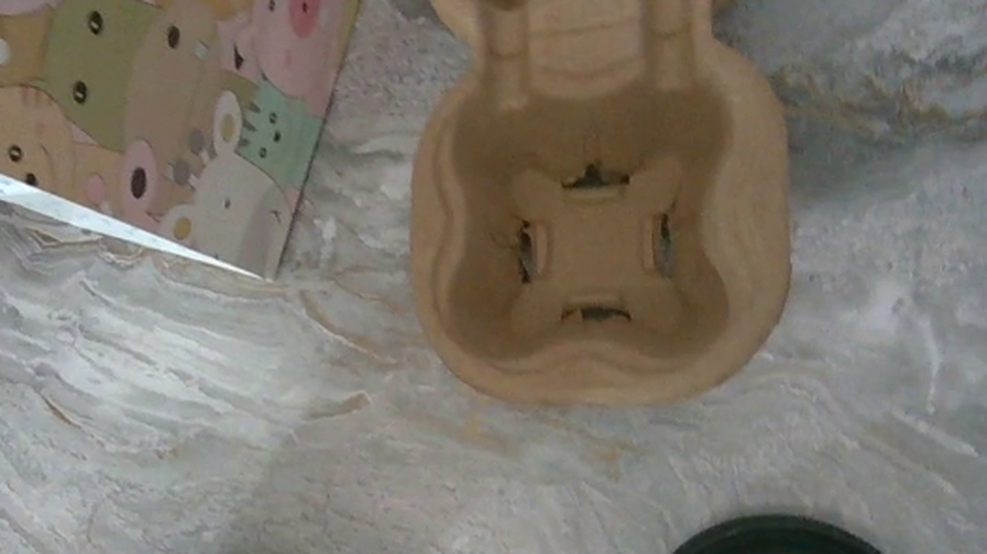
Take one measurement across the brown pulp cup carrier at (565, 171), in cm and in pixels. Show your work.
True span ≈ 10.4 cm
Edges: (414, 171), (787, 171)
Span in the image = 787 − 414 = 373 px
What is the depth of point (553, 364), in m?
0.21
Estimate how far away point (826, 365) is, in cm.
23.9
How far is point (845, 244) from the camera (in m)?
0.24
